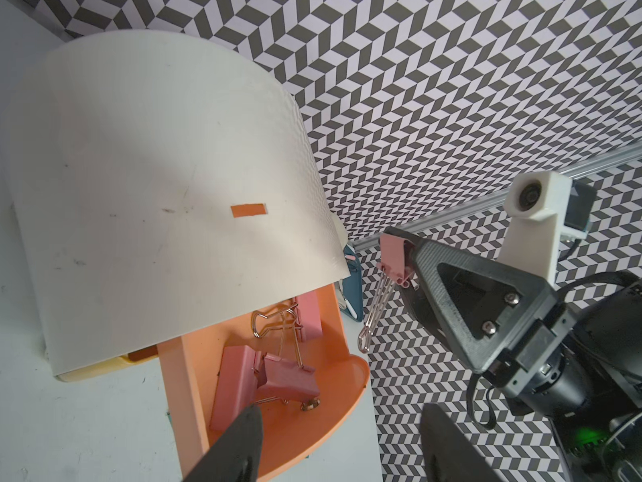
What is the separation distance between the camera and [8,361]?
22.7 cm

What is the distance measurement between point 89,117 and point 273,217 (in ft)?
0.37

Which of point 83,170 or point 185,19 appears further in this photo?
point 185,19

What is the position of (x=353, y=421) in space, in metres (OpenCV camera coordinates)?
(0.082, 0.429, 0.661)

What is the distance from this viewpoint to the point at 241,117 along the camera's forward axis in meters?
0.18

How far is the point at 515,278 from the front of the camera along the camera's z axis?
6.04 inches

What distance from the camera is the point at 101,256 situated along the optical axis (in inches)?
5.89

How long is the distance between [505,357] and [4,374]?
38.4 centimetres

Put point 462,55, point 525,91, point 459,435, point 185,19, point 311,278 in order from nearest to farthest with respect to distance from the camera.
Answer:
point 459,435, point 311,278, point 185,19, point 462,55, point 525,91

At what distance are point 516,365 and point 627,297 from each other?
0.11 meters

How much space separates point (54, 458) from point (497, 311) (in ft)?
1.23

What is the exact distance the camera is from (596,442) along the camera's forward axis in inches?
7.66

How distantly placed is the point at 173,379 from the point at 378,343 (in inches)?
32.72

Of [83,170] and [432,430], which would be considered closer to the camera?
[432,430]

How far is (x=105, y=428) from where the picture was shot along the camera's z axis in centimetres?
26.5

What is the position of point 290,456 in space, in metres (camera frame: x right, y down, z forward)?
(-0.019, 0.125, 0.161)

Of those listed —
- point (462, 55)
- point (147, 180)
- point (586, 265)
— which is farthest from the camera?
point (586, 265)

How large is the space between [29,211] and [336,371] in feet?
0.89

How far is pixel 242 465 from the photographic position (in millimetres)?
69

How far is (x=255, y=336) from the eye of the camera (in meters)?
0.23

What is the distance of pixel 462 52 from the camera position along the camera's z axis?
1.391 feet

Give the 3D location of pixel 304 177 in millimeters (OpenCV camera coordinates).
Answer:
(-13, -48, 225)

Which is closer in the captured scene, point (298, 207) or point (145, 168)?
point (145, 168)
